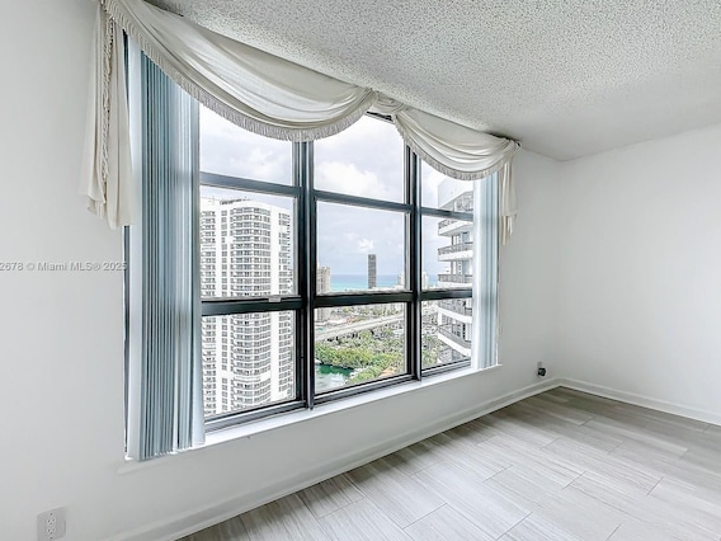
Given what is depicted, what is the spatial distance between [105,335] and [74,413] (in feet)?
1.09

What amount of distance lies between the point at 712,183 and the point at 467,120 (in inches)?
86.0

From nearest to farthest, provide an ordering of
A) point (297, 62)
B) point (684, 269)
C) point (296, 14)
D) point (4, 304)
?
point (4, 304) < point (296, 14) < point (297, 62) < point (684, 269)

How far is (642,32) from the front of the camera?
1.74 metres

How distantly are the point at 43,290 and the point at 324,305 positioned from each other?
140 cm

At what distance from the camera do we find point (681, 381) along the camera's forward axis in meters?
3.14

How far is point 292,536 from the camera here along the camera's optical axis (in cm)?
175

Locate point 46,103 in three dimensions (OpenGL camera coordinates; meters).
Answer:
(-1.27, 0.68, -1.47)

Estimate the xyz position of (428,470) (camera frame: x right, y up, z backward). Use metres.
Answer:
(0.44, -1.30, -2.31)

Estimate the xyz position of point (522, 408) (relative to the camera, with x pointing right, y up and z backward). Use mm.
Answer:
(1530, -1297, -3325)

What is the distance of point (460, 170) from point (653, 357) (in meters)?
2.62

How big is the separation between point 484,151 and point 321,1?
1846mm

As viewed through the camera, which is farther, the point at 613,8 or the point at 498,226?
the point at 498,226

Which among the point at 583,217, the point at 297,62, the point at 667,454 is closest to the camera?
the point at 297,62

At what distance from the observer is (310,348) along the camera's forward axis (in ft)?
7.61

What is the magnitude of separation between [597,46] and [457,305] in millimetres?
2084

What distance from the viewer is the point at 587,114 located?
273 cm

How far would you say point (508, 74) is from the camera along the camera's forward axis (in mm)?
2163

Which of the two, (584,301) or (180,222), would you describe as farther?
(584,301)

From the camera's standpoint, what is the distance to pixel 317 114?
2.06m

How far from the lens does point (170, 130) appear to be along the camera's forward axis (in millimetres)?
1698

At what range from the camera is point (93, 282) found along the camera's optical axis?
1571mm

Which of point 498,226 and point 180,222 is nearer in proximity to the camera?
point 180,222
